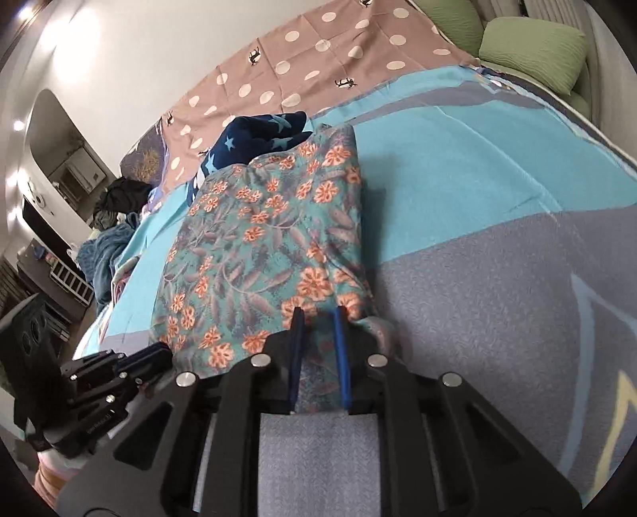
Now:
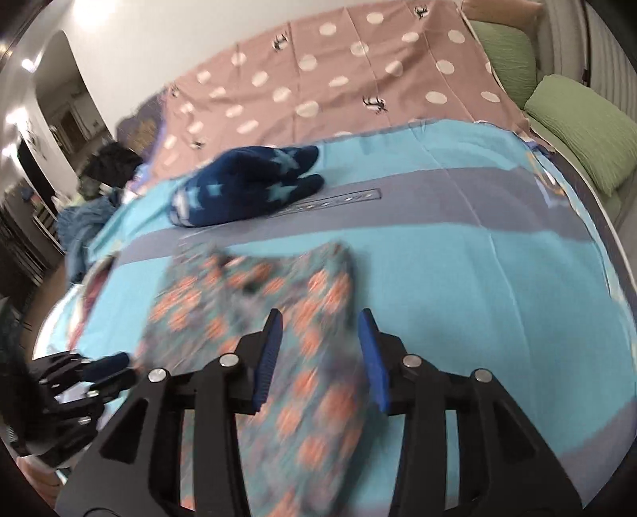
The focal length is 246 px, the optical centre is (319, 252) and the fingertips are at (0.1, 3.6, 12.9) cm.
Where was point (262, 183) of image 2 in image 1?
[265, 138]
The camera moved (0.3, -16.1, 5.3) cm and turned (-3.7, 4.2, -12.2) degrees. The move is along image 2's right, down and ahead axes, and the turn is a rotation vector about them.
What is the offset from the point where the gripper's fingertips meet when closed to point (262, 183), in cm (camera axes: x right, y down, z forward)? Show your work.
Same point in image 1: (265, 138)
Lens distortion: too large to triangulate
Estimated depth ≈ 34.0 cm
Right of the camera ≈ -8.2 cm
Down from the camera ≈ -10.0 cm
From the fingertips = (right, down, depth) − fingertips = (-8.2, -10.0, 34.0) − (0.1, 3.6, 12.9) = (-8.3, -13.6, 21.1) cm
Would the fingertips close on that exact spot? no
